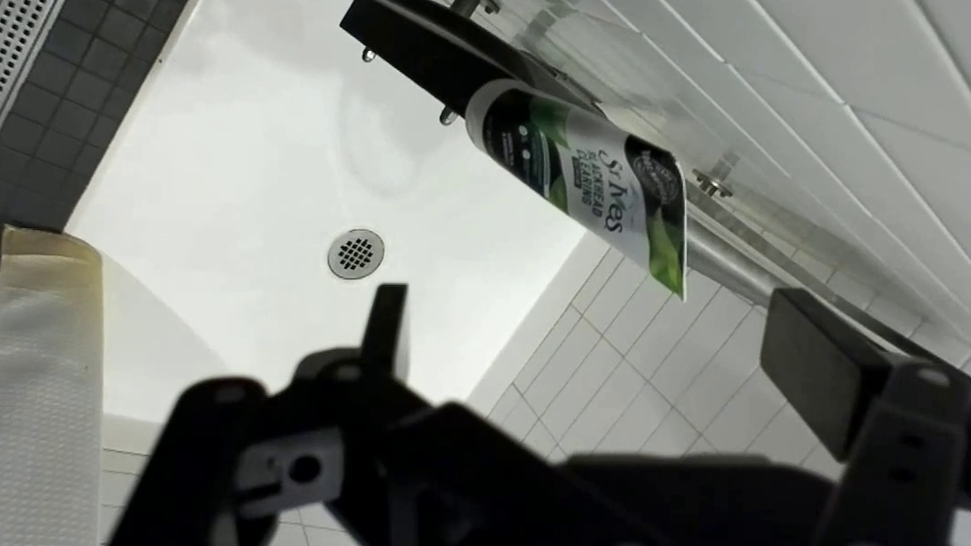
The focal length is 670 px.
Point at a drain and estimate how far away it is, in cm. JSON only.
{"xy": [356, 255], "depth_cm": 136.3}
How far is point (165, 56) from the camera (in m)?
1.027
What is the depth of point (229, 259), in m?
1.230
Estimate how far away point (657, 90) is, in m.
0.583
